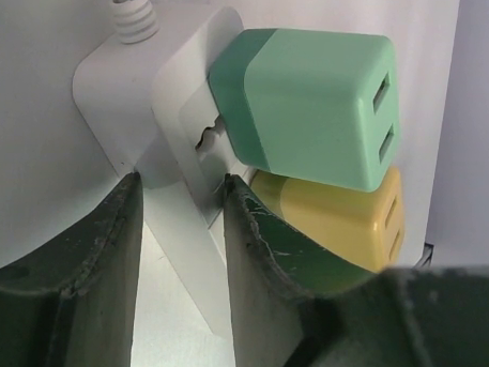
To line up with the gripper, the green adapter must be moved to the left in this image.
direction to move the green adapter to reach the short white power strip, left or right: left
